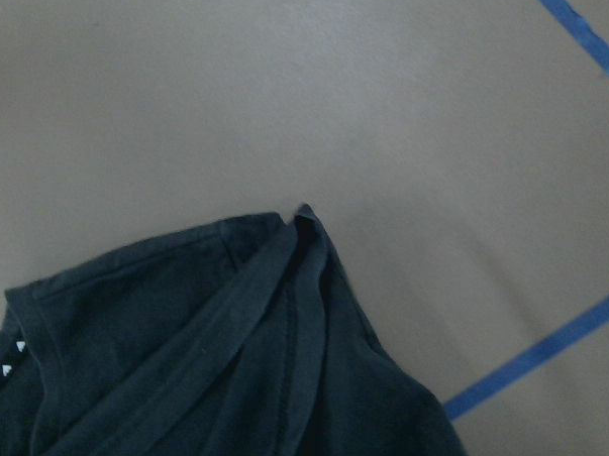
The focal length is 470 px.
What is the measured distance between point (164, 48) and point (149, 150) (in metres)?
0.07

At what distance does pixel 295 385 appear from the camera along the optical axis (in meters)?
0.25

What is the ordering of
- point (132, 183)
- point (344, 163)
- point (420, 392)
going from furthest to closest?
point (132, 183) > point (344, 163) > point (420, 392)

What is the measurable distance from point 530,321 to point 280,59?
201 millimetres

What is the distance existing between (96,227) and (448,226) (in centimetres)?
21.2

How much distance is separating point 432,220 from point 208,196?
13.0 cm

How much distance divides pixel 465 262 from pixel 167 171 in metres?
0.18

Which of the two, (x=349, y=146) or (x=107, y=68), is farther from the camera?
(x=107, y=68)

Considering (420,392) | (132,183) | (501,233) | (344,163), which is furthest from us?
(132,183)

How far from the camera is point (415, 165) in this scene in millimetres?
257

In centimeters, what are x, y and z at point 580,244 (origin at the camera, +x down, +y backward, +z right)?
(0.8, -23.6, 13.9)

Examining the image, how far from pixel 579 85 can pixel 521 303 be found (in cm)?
11.8

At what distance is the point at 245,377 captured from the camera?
25.7 cm

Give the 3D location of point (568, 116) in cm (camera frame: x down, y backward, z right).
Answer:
(-5.8, -24.4, 13.7)

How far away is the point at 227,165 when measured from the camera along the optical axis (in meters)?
0.28

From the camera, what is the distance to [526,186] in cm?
24.4

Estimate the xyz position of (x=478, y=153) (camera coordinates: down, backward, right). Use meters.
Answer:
(-0.040, -0.251, 0.093)

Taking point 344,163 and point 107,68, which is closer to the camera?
point 344,163

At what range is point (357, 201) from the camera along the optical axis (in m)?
0.26

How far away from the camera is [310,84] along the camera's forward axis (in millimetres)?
274

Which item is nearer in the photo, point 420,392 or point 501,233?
point 420,392

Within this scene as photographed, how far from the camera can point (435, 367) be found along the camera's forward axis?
9.45 inches

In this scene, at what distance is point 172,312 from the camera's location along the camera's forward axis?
274 mm
